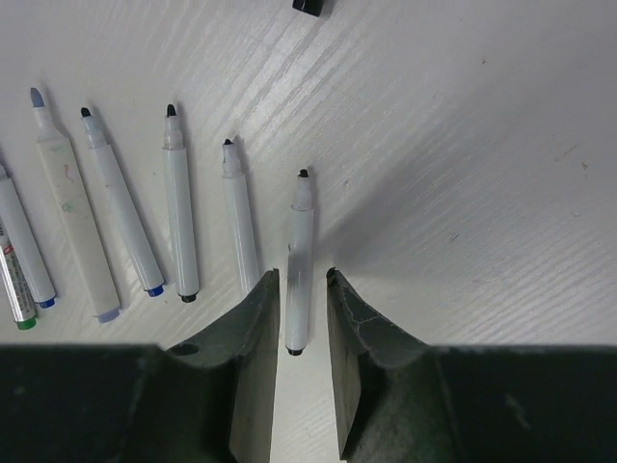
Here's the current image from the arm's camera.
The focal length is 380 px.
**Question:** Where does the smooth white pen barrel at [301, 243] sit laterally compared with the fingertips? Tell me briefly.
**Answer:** Probably 1 millimetre left.

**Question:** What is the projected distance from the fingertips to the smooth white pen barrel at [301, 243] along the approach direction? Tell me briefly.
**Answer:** 11 millimetres forward.

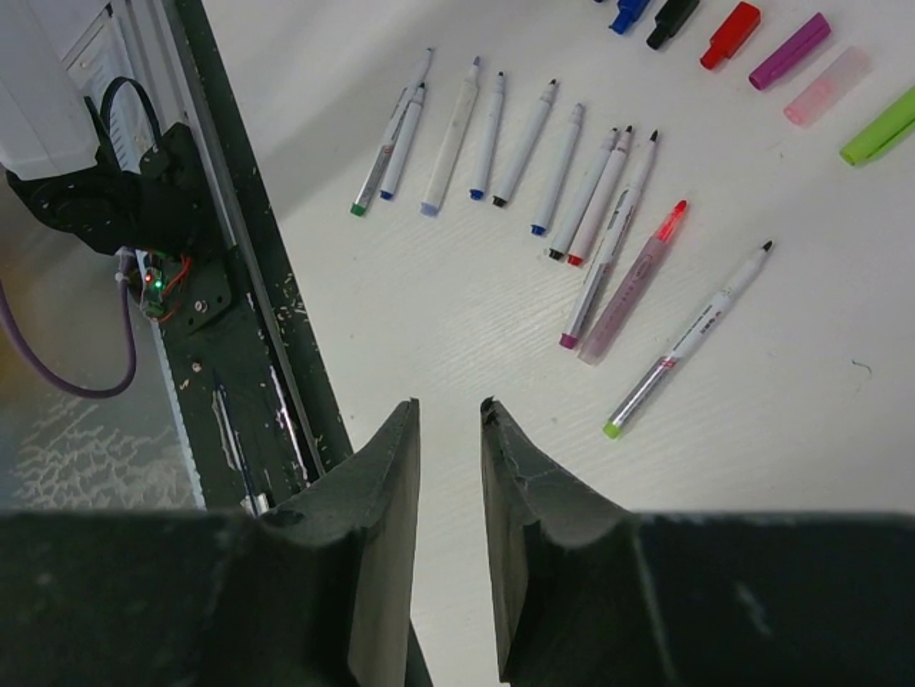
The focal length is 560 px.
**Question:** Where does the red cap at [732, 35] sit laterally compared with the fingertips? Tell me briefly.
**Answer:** Probably 151 millimetres right.

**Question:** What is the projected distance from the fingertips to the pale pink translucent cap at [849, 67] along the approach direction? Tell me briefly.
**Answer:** 203 millimetres forward.

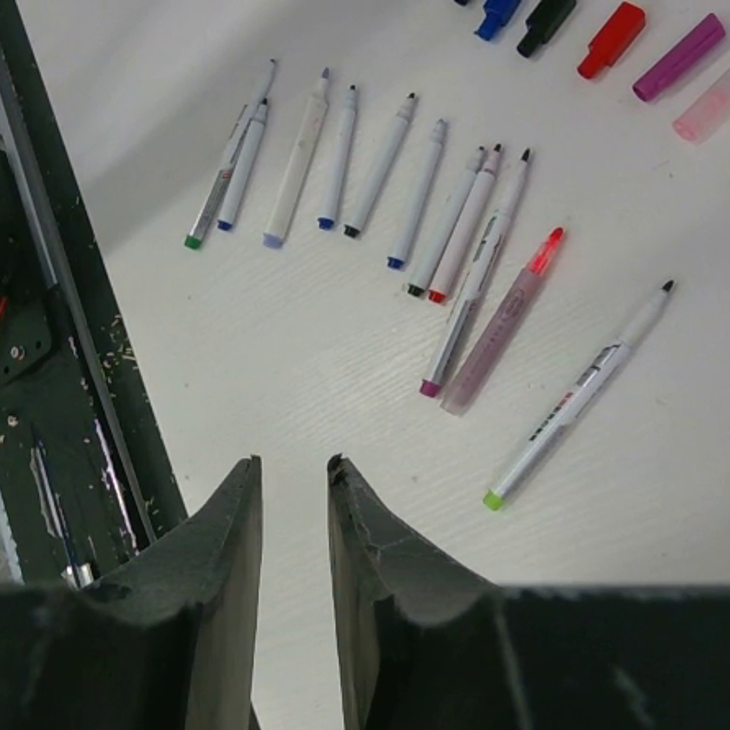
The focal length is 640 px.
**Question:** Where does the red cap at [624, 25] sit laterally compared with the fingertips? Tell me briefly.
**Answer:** Probably 155 millimetres right.

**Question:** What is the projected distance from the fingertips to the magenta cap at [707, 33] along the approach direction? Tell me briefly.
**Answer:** 221 millimetres forward.

